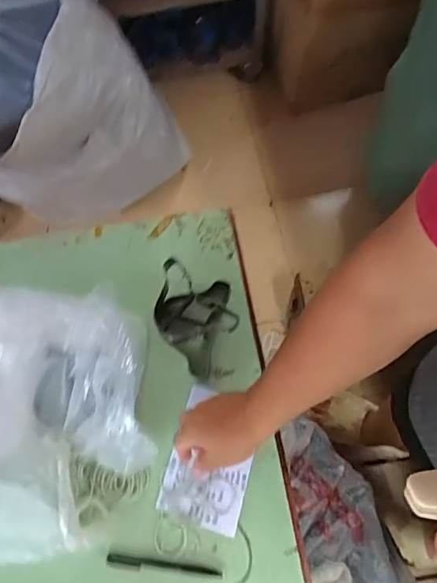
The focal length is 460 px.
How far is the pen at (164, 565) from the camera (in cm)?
56.1
